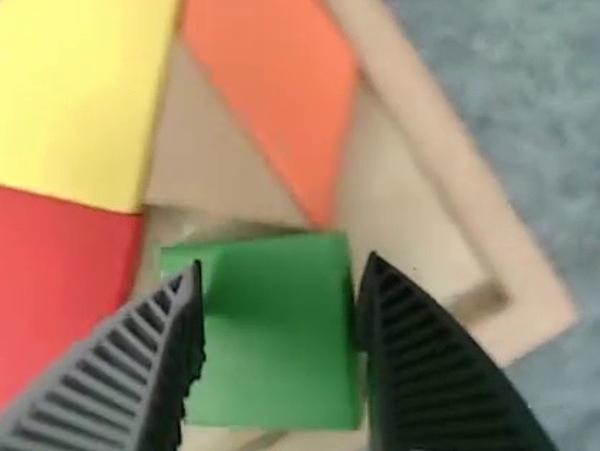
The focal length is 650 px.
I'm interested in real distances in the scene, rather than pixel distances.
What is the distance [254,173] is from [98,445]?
6.4cm

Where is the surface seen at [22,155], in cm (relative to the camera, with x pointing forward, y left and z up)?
(12.9, 5.6, 1.4)

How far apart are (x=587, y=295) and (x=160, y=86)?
3.80 inches

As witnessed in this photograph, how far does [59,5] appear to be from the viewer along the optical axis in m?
0.13

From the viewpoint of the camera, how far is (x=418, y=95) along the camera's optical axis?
5.05 inches

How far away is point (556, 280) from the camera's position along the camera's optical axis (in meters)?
0.13

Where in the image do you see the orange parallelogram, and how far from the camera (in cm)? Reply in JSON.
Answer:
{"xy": [277, 72], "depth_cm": 12.7}

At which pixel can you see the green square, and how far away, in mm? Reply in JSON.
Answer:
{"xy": [277, 359], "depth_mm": 125}

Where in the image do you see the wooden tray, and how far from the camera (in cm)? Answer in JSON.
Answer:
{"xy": [455, 210], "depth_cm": 13.3}

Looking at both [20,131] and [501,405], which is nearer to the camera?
[501,405]

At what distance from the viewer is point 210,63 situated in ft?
0.42

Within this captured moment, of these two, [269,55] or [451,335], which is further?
[269,55]

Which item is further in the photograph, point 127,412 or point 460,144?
point 460,144

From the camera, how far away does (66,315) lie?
13.1 cm

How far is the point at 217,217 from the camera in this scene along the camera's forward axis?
0.13 metres

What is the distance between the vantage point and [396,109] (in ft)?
0.42

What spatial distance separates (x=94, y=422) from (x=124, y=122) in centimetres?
6.4

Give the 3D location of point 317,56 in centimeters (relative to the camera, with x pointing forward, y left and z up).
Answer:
(12.7, -0.4, 3.3)

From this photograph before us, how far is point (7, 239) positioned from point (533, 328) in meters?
0.11

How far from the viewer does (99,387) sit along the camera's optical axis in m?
0.09

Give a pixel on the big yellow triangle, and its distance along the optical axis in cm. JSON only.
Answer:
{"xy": [32, 88], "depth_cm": 12.8}
